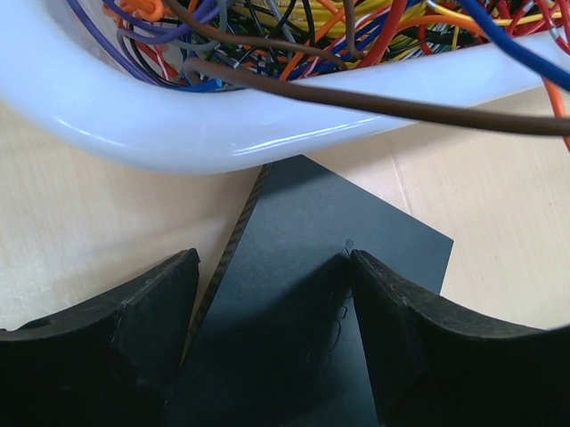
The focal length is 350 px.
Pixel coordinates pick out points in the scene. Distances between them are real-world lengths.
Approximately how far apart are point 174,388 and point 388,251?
0.338 feet

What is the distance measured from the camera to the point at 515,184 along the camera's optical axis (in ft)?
0.751

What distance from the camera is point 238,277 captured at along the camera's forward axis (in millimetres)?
133

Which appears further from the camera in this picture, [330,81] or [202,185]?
[202,185]

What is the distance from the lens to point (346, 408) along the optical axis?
0.138 metres

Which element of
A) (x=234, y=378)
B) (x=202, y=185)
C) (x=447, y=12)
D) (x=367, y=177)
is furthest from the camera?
(x=367, y=177)

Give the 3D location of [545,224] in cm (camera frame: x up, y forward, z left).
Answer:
(-0.4, 23.4, -17.5)

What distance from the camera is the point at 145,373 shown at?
94 millimetres

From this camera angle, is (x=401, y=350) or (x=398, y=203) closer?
(x=401, y=350)

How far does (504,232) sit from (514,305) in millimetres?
46

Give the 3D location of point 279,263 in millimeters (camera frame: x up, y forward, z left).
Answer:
(-18, 140, 3)

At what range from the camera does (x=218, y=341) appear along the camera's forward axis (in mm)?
127

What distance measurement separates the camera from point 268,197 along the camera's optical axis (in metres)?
0.143

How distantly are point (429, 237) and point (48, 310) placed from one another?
0.166m

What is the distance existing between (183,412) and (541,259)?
0.234 m

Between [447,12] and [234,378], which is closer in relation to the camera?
[447,12]

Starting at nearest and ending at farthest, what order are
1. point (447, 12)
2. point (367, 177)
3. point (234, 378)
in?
point (447, 12), point (234, 378), point (367, 177)

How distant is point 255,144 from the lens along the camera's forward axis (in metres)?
0.058

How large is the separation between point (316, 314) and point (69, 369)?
0.095 metres

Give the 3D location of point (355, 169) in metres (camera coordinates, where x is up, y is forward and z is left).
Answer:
(0.026, 0.188, -0.037)

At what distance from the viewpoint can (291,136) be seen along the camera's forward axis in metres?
0.061

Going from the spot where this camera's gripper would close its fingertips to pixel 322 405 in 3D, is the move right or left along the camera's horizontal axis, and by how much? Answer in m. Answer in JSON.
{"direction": "right", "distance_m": 0.020}

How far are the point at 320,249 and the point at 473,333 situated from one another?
8.8 cm

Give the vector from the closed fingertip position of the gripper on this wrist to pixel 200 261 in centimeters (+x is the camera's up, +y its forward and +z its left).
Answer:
(-0.3, 0.4, 3.2)

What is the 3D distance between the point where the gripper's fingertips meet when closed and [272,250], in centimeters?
1.0

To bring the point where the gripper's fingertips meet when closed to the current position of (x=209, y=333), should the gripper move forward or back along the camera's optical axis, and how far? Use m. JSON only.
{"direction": "back", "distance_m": 0.023}

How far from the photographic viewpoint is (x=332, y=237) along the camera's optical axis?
0.492ft
